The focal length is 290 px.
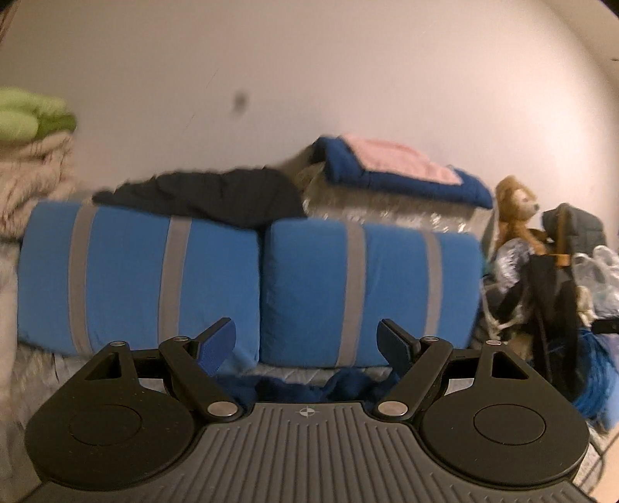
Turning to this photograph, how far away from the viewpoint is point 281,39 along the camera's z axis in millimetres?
713

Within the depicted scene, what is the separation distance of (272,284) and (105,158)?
0.702 metres

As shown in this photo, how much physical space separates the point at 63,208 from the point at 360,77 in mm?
923

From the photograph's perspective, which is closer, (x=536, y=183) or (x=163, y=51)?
(x=163, y=51)

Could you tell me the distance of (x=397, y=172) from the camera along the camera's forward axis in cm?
64.8

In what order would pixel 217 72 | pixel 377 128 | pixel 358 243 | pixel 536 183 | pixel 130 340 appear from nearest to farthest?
pixel 130 340 < pixel 358 243 < pixel 217 72 < pixel 377 128 < pixel 536 183

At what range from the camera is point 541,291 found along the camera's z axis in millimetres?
615

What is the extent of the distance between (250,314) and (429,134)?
2.812 ft

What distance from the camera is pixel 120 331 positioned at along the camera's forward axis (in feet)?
1.545

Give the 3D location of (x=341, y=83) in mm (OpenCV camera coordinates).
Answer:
(110, -562, 795)

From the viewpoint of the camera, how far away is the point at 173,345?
9.2 centimetres

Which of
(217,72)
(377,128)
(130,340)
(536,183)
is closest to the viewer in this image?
(130,340)

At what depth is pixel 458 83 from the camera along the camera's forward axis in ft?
2.786

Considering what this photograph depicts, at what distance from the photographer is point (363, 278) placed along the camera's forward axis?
62.0 cm

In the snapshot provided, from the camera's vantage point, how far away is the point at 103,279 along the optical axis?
1.495 ft

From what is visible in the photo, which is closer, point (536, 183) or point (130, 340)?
point (130, 340)

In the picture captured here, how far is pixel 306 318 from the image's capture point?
1.953 feet

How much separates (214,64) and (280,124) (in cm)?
29.7

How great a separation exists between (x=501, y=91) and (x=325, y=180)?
3.273 ft

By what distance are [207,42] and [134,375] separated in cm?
96.7

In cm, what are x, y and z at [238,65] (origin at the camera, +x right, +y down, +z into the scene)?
(-21.4, -59.3, 71.8)

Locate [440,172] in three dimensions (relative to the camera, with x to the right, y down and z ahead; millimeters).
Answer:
(368, -237, 707)

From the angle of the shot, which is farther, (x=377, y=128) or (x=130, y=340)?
(x=377, y=128)
